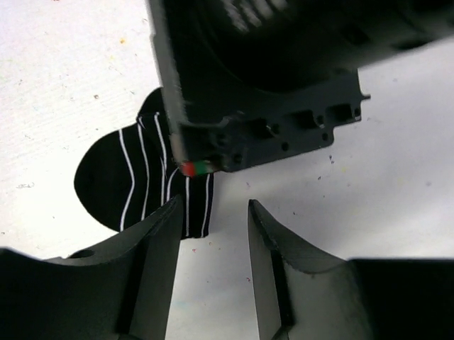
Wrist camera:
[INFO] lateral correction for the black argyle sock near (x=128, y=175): 61 mm left
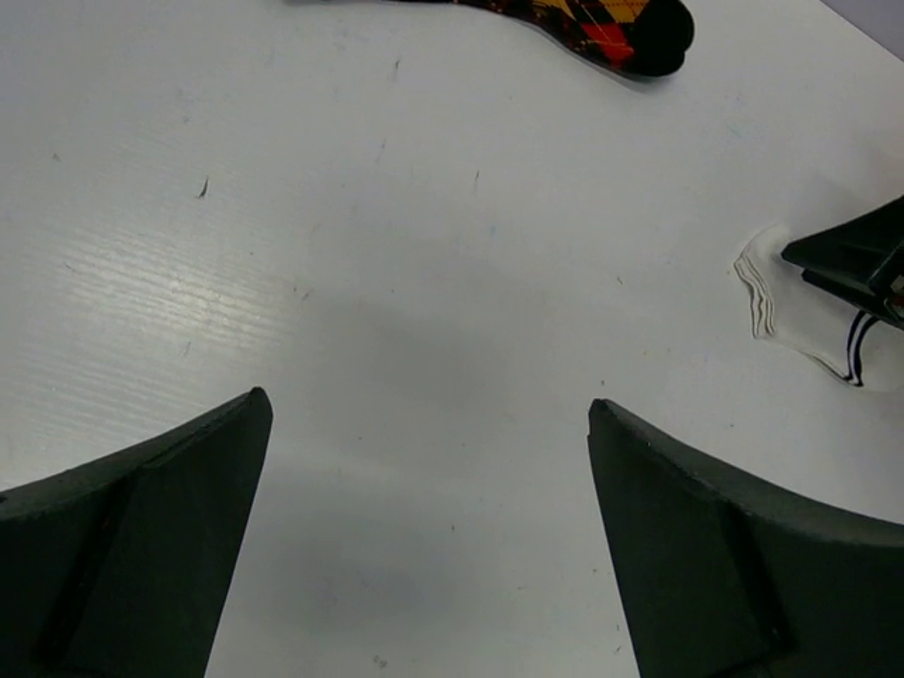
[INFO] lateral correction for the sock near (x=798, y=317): 293 mm right
